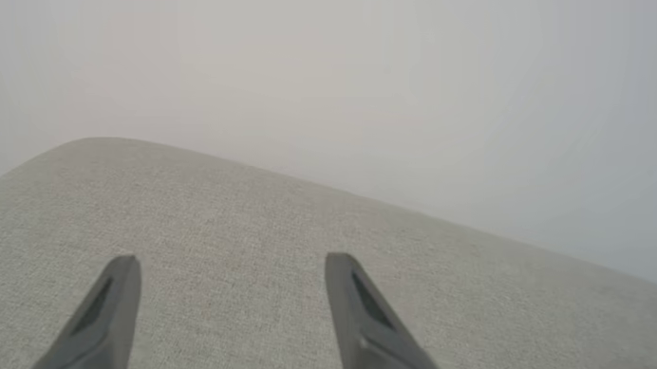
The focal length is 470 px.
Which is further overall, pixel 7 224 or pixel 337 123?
pixel 337 123

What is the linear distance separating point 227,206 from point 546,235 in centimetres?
54.2

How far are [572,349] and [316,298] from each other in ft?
0.59

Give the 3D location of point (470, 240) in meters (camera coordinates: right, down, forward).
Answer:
(0.128, 0.053, 0.466)

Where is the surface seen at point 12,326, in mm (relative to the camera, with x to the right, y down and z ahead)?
(-182, 83, 241)

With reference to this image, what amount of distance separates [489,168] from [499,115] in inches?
3.11

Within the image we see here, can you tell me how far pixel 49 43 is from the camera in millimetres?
658

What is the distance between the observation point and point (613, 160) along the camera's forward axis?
0.73 m

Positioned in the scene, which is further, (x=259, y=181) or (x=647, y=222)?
(x=647, y=222)

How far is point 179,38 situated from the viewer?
0.65 metres

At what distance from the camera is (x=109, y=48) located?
65.9cm

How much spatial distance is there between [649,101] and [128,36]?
71.8 cm

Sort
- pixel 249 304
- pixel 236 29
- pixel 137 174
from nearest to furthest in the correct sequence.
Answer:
pixel 249 304
pixel 137 174
pixel 236 29

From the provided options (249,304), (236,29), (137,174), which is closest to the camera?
(249,304)

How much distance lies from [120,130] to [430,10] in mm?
483

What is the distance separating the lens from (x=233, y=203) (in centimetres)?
43.8

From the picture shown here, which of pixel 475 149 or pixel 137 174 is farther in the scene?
pixel 475 149

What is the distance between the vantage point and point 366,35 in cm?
65.3

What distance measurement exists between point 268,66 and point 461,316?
445 mm

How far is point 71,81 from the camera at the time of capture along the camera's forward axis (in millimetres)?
679

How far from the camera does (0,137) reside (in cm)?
72.1

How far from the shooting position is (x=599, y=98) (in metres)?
0.69

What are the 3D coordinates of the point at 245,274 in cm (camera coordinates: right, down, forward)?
(-6.2, 6.8, 34.3)
